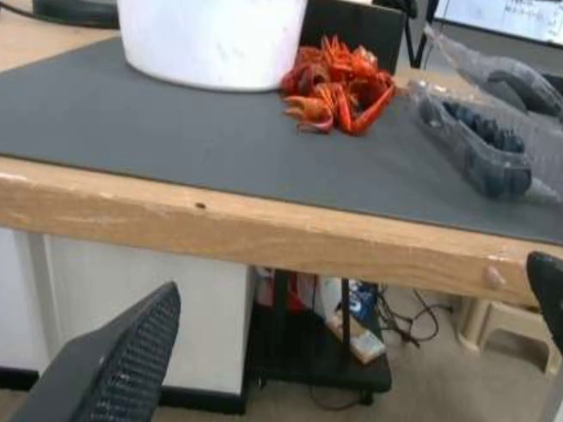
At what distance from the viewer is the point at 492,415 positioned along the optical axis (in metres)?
1.253

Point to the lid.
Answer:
(523,99)

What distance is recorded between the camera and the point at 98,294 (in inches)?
42.90

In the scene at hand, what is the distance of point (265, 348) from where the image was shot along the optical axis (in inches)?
49.97

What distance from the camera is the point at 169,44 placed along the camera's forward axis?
453 millimetres

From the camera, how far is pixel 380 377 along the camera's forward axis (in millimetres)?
1222

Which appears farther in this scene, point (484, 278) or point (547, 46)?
point (547, 46)

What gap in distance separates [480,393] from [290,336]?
65.4 centimetres

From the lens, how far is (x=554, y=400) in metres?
1.012

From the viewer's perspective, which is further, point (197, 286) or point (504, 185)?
point (197, 286)

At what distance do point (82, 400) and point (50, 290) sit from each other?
3.613 ft

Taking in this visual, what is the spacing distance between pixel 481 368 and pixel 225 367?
0.922 m

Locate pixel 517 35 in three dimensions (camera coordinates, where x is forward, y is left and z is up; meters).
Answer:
(2.433, -1.421, 0.791)

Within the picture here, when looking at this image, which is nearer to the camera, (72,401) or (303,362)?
(72,401)

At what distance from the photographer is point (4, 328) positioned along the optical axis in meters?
1.157

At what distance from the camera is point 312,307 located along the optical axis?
4.508ft

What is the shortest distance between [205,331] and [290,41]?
2.496 feet

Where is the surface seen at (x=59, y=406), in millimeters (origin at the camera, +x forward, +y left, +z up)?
(77, 40, -27)
